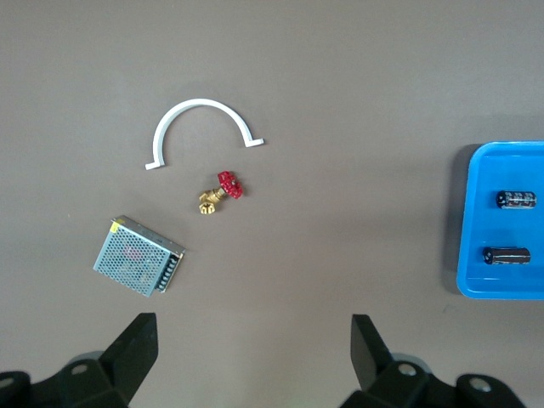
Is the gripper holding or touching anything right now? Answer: No, it's not holding anything
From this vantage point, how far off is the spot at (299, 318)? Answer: 24.2 inches
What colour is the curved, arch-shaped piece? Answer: White
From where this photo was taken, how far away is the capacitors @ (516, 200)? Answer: 20.6 inches
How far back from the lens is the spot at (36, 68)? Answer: 21.3 inches
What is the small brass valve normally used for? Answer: Controlling the flow of fluid
